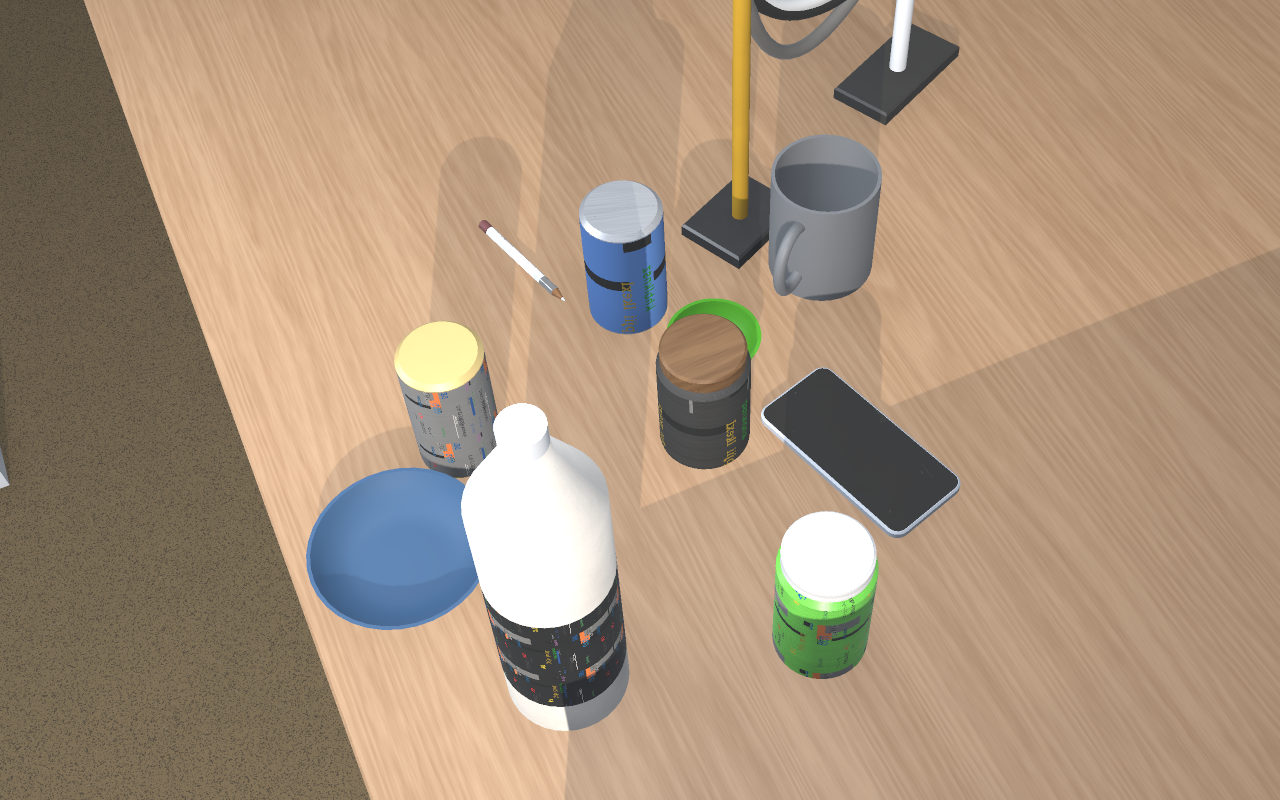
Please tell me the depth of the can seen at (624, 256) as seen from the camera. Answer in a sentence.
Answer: In camera coordinates, the can seen at (624, 256) has a depth of 119.0 cm.
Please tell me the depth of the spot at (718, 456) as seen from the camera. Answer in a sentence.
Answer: The distance from the camera to the spot at (718, 456) is 117.4 cm.
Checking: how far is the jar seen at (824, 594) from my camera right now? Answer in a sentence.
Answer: The camera is separated from the jar seen at (824, 594) by 98.4 cm.
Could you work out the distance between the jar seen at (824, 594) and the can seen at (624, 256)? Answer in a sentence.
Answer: In the real scene, the jar seen at (824, 594) and the can seen at (624, 256) are separated by 34.0 cm, point to point.
